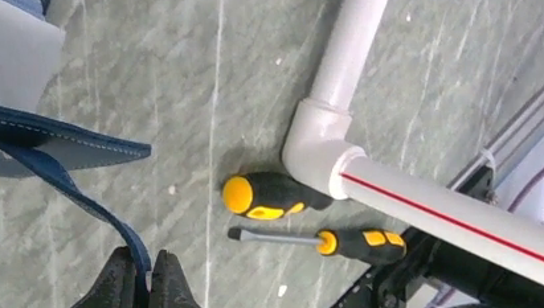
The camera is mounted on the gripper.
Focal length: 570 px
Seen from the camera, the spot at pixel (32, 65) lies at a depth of 7.9 inches.
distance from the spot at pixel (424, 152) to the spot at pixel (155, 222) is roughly 11.6 inches
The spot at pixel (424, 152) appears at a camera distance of 20.9 inches.
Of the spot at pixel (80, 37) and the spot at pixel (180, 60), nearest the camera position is the spot at pixel (80, 37).
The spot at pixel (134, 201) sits 11.7 inches from the camera.
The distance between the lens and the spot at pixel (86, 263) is 11.2 inches.
